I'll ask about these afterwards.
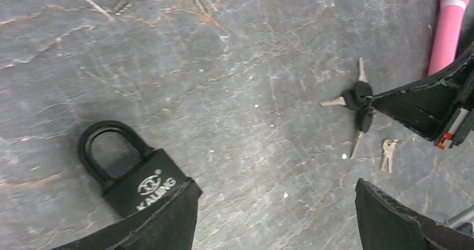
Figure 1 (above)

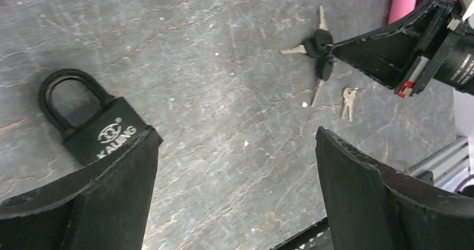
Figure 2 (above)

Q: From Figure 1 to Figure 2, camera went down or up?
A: down
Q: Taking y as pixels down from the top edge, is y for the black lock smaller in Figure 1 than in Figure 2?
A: no
